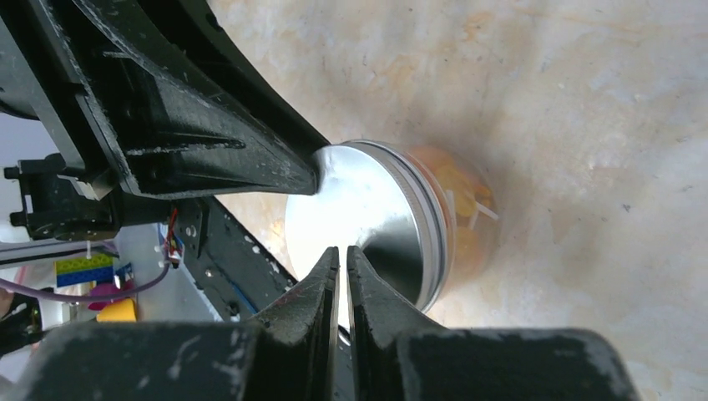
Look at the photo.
Query: What is the depth value of the surface at (159, 53) in centimetres?
Result: about 12.5 cm
Query: What is the depth value of the surface at (609, 53) in centimetres?
Result: about 13.7 cm
Query: What is the depth value of the surface at (448, 89) in centimetres?
Result: about 18.6 cm
Query: What is the depth value of the surface at (451, 146) in centimetres?
Result: about 18.8 cm
Query: What is the depth value of the surface at (313, 209) in centimetres?
Result: about 16.2 cm
